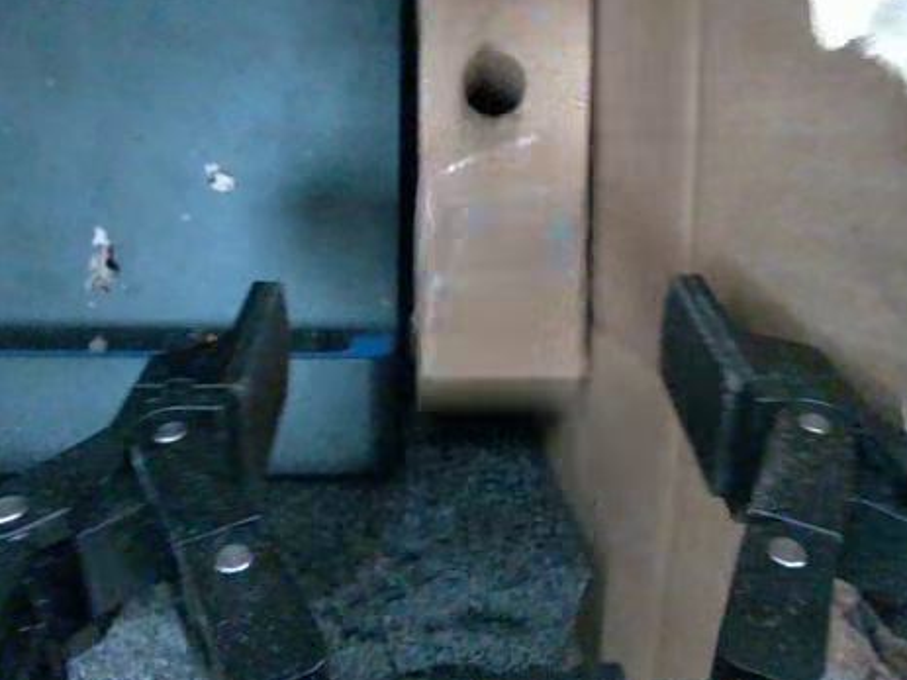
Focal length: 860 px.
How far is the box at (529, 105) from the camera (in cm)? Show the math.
Physical span ~ 4.7 cm
Edges: (418, 105), (590, 105)
Span in pixels = 590 - 418 = 172 px
Depth = focal length * physical span / span in pixels = 860 * 4.7 / 172 = 23.5 cm
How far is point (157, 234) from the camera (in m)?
0.283
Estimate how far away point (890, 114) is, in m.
0.125
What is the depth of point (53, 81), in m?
0.273
